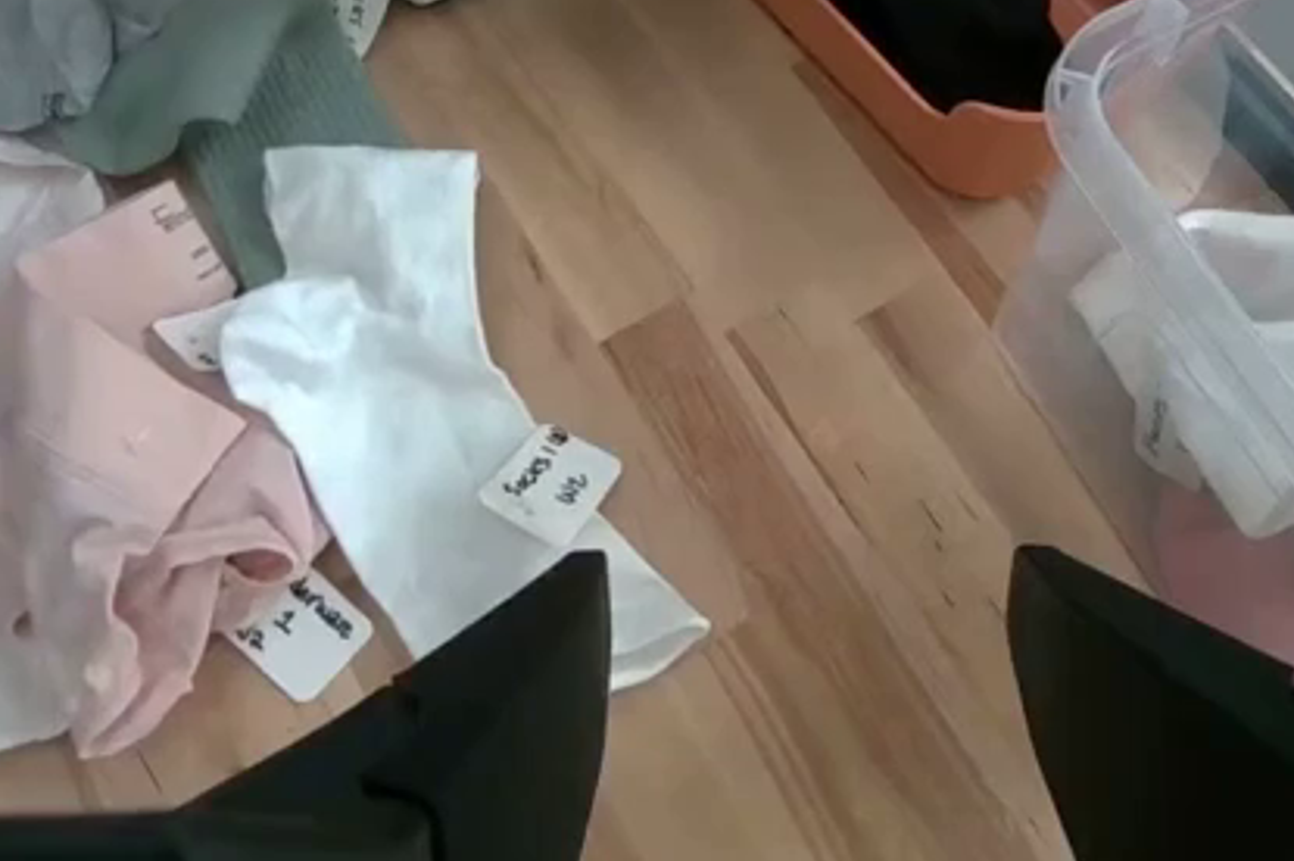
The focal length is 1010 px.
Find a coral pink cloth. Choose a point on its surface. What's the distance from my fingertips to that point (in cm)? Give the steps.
Where the fingertips would meet: pixel (828, 588), depth ≈ 10.9 cm
Coral pink cloth: pixel (126, 494), depth ≈ 31.5 cm
Forward = object depth − fingertip depth = 31.5 − 10.9 = 20.6 cm
Right of the fingertips ≈ -20.1 cm
Down from the fingertips ≈ 0.6 cm
Total distance = √(forward² + right² + down²) = √(20.6² + (-20.1)² + 0.6²) = 28.8 cm
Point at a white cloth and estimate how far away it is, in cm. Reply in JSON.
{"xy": [353, 350], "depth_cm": 36.5}
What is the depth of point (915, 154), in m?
0.403
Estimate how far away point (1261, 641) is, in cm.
32.7
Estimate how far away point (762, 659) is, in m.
0.353
